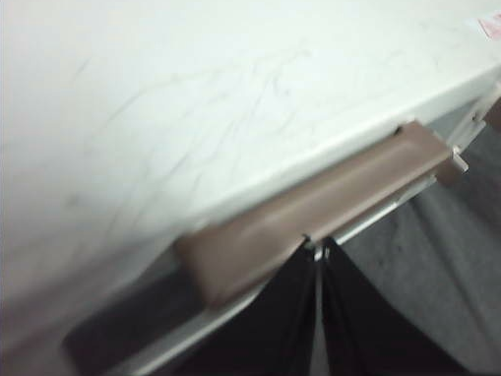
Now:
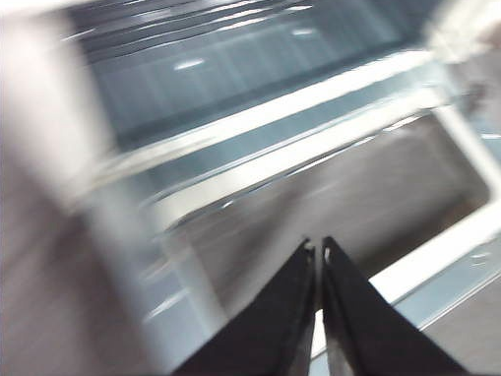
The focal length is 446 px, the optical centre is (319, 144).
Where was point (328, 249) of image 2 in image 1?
on the gripper
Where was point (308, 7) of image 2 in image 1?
hidden
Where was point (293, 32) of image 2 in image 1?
hidden
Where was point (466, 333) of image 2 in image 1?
out of view
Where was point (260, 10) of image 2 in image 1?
hidden
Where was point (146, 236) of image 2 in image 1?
out of view
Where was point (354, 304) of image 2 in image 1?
on the gripper
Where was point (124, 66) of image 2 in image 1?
hidden
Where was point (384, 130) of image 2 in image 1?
hidden
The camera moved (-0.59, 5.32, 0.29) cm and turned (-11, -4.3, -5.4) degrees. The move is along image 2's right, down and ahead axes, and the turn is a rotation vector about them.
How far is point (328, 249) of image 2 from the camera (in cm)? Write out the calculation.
Same point in image 1: it moves with the camera, so can't triangulate
Estimated depth ≈ 10.9 cm
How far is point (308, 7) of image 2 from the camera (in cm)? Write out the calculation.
Same point in image 1: hidden, so can't triangulate
Estimated depth ≈ 40.2 cm
